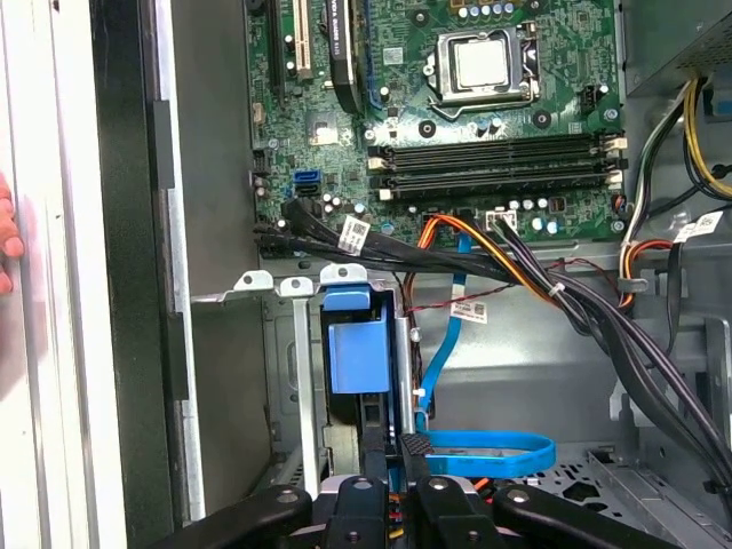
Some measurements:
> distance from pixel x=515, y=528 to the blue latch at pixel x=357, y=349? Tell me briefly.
3.3 inches or so.
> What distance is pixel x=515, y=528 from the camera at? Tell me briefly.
Around 4.0 inches.
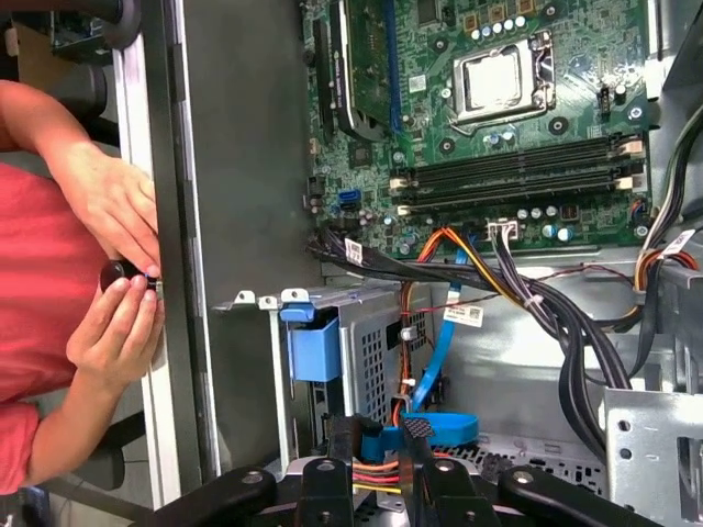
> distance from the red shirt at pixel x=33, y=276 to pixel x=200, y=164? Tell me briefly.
19.1 inches or so.
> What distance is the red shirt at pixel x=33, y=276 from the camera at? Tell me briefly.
Around 23.0 inches.
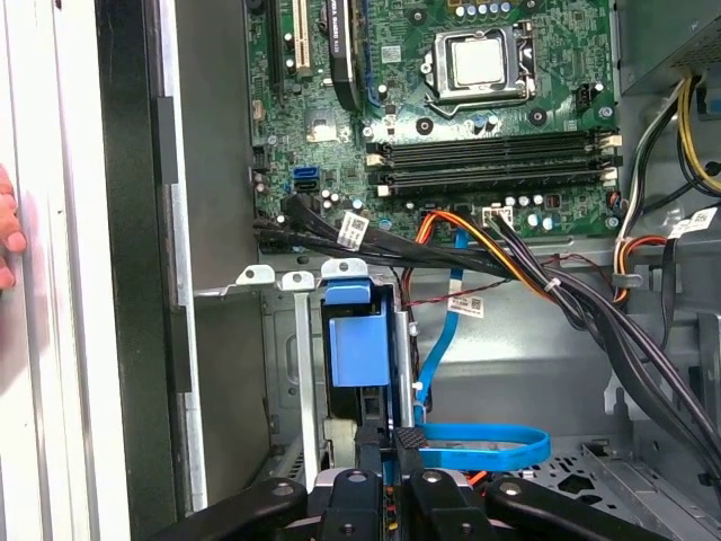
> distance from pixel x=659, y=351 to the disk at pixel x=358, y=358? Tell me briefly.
6.0 inches or so.
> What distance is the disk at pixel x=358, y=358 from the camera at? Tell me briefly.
Around 6.7 inches.
